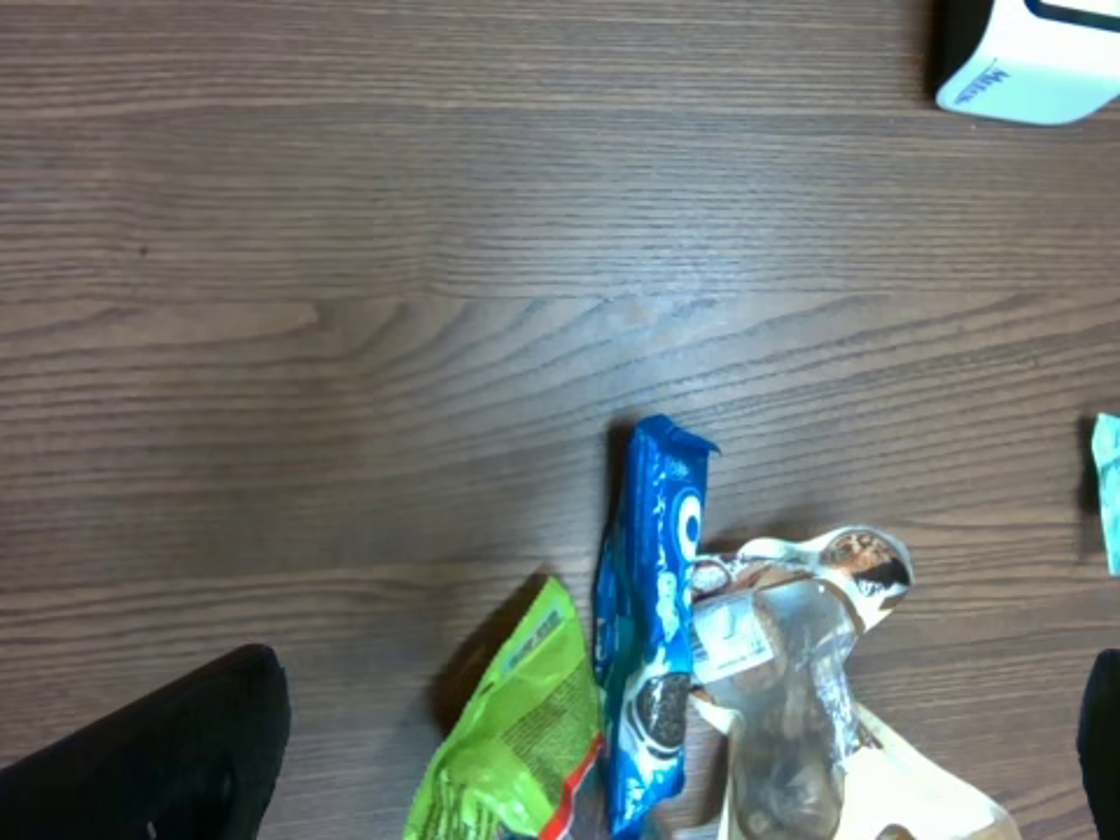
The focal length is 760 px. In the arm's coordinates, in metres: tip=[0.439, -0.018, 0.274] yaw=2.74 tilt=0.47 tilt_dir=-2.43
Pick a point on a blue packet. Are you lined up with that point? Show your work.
Blue packet: pixel (642, 596)
Where the gripper would land: (546, 469)
Error right in the picture ≈ 0.041 m
Error up in the picture ≈ -0.052 m
Picture right, in the arm's axes = (cos(yaw), sin(yaw)) = (cos(2.74), sin(2.74)) = (-0.920, 0.391)
Picture up, in the arm's axes = (-sin(yaw), cos(yaw)) = (-0.391, -0.920)
Move = error right × picture right + error up × picture up = 0.041 × (-0.920, 0.391) + (-0.052) × (-0.391, -0.920) = (-0.017, 0.064) m
Goal = tip + move = (0.439, -0.018) + (-0.017, 0.064) = (0.422, 0.046) m
Length of the move = √((-0.017)² + 0.064²) = 0.066 m
Lined up (within 0.02 m)? 0.066 ≥ 0.02, so no
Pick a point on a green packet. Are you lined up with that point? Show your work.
Green packet: pixel (519, 750)
Where the gripper would land: (546, 469)
Error right in the picture ≈ -0.014 m
Error up in the picture ≈ -0.110 m
Picture right, in the arm's axes = (cos(yaw), sin(yaw)) = (cos(2.74), sin(2.74)) = (-0.920, 0.391)
Picture up, in the arm's axes = (-sin(yaw), cos(yaw)) = (-0.391, -0.920)
Move = error right × picture right + error up × picture up = -0.014 × (-0.920, 0.391) + (-0.110) × (-0.391, -0.920) = (0.056, 0.096) m
Goal = tip + move = (0.439, -0.018) + (0.056, 0.096) = (0.495, 0.078) m
Length of the move = √(0.056² + 0.096²) = 0.111 m
Lined up (within 0.02 m)? 0.111 ≥ 0.02, so no
